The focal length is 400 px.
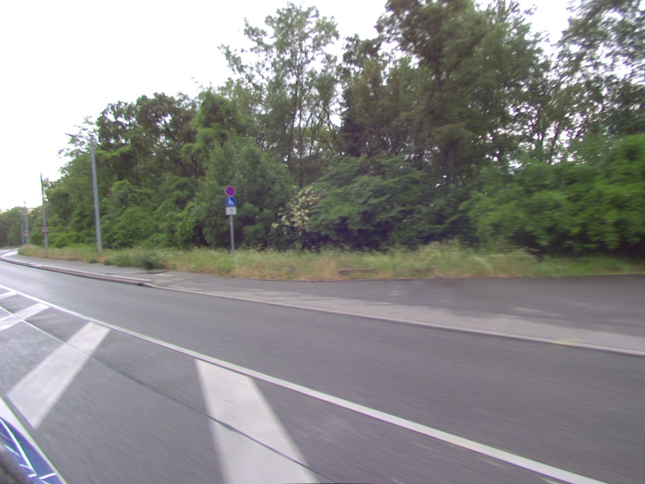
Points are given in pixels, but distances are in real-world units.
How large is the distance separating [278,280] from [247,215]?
8059 mm

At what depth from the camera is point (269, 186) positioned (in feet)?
72.5

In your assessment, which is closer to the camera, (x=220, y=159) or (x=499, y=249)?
(x=499, y=249)

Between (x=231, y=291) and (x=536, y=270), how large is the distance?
387 inches

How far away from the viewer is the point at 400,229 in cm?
1913

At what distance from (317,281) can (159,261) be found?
10.4m

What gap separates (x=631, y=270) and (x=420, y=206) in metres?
8.75

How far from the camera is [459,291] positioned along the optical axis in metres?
10.2

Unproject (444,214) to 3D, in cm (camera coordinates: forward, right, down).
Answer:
(1805, 555, -120)

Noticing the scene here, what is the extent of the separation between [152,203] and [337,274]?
98.8ft

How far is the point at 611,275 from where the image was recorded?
41.3 ft

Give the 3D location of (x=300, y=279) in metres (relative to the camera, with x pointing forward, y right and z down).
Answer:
(14.23, -0.76, 1.29)

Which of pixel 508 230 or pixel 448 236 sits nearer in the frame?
pixel 508 230

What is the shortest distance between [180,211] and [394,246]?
19.0 metres

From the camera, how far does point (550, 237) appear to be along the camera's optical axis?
46.0 ft

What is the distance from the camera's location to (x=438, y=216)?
19.2 m

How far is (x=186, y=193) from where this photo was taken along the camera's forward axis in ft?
110

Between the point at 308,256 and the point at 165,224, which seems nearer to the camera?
the point at 308,256

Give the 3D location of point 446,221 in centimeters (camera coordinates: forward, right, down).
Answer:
(1898, 591, -95)

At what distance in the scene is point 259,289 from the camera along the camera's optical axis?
1236 centimetres

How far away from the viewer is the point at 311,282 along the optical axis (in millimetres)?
13851

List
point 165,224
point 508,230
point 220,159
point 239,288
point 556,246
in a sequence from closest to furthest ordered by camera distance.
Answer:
point 239,288 → point 556,246 → point 508,230 → point 220,159 → point 165,224

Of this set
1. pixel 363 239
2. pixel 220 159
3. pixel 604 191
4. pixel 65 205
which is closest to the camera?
pixel 604 191
